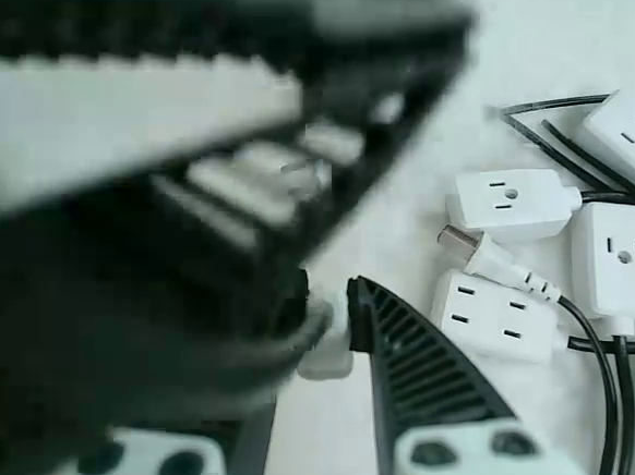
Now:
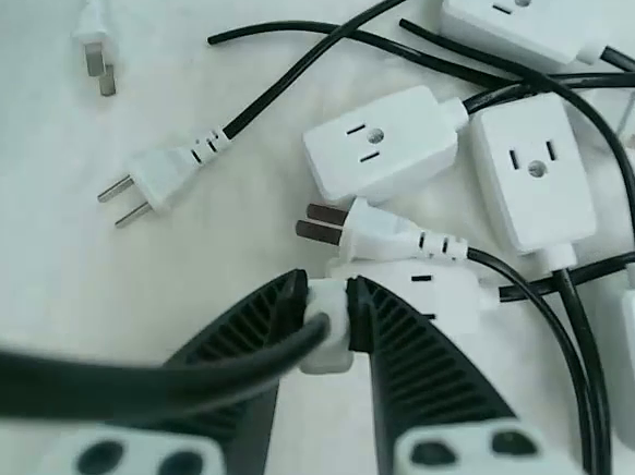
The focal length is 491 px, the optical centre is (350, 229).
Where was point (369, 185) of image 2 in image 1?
[496, 227]
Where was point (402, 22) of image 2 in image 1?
[543, 121]
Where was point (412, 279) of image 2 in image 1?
[510, 304]
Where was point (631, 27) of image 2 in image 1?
out of view
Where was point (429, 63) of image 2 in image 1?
[556, 157]
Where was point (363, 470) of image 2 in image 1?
hidden
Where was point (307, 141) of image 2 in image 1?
[457, 180]
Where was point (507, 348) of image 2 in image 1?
[561, 384]
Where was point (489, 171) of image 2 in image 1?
[588, 247]
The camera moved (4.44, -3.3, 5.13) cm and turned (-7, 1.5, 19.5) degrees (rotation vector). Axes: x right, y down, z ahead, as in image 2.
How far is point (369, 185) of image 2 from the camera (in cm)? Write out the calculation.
Match in image 1: (496, 227)
Lens distortion: small
Corrected for the turn = (496, 227) rotated by (7, -1.5, -19.5) degrees = (465, 121)
Parallax in x = 465 − 369 = 96 px
Pixels from centre = 465 − 350 = 115 px
Depth = (focal length × move right − pixels from centre × move ahead) ÷ parallax = (491 × 4.44 − 115 × 5.13) ÷ 96 = (2180.04 − 589.95) ÷ 96 = 1590.09 ÷ 96 = 16.6 cm
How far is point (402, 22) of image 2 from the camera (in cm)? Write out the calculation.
Match in image 1: (543, 121)
Lens distortion: small
Corrected for the turn = (543, 121) rotated by (7, -1.5, -19.5) degrees = (478, -1)
Parallax in x = 478 − 402 = 76 px
Pixels from centre = 478 − 350 = 128 px
Depth = (focal length × move right − pixels from centre × move ahead) ÷ parallax = (491 × 4.44 − 128 × 5.13) ÷ 76 = (2180.04 − 656.64) ÷ 76 = 1523.4 ÷ 76 = 20.0 cm
